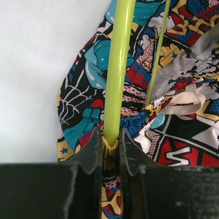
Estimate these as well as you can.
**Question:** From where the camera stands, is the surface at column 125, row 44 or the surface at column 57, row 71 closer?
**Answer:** the surface at column 125, row 44

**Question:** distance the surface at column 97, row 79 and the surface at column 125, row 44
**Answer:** 0.145 m

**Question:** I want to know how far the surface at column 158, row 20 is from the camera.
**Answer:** 0.263 m

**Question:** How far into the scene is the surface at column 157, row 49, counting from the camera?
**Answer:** 0.263 m

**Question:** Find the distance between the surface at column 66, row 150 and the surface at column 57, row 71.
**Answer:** 0.124 m

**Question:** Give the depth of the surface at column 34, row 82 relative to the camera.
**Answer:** 0.287 m

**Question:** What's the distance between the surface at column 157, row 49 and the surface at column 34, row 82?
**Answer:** 0.198 m

